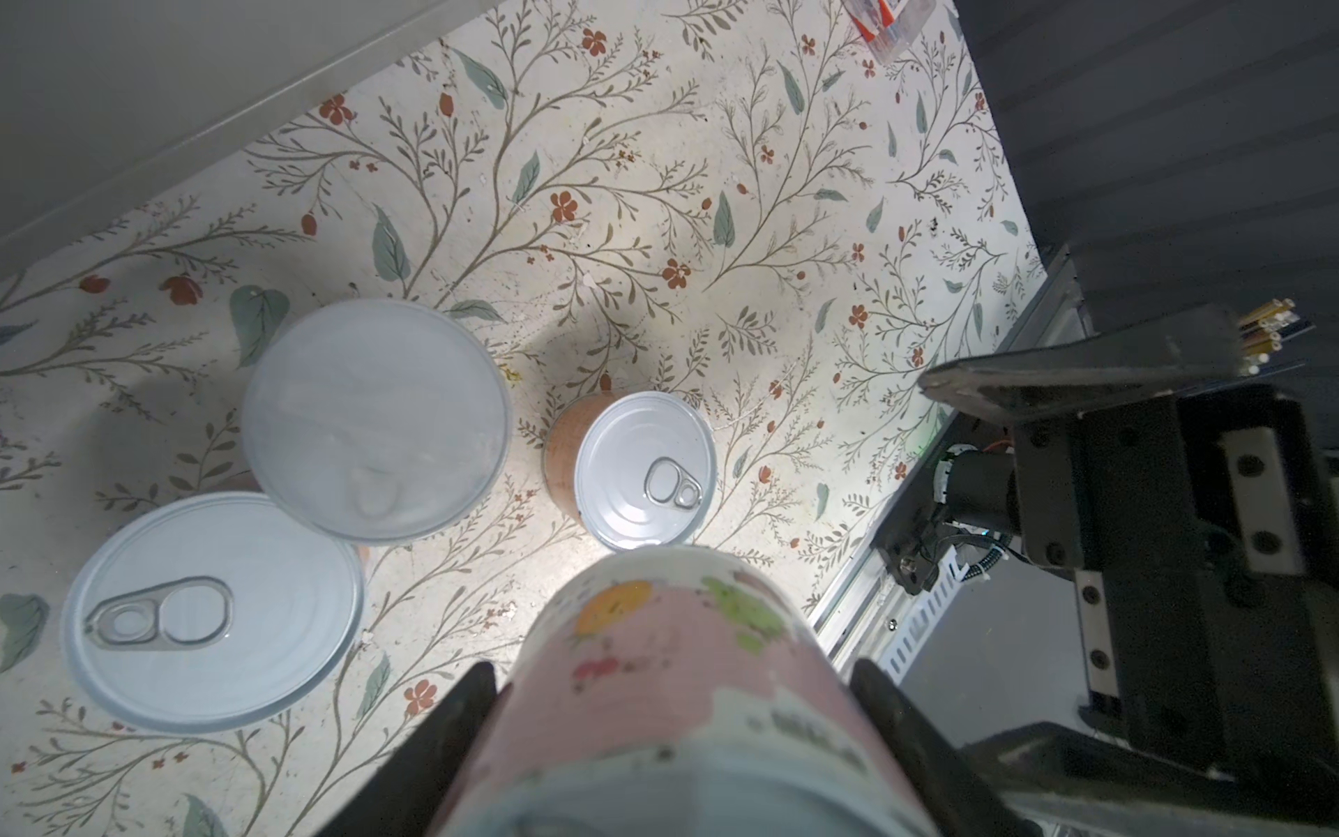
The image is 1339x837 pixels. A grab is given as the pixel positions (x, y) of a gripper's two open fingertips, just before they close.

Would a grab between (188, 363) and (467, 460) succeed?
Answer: No

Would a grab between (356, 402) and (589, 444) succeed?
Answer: No

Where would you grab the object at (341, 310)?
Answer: [[396, 548], [409, 294]]

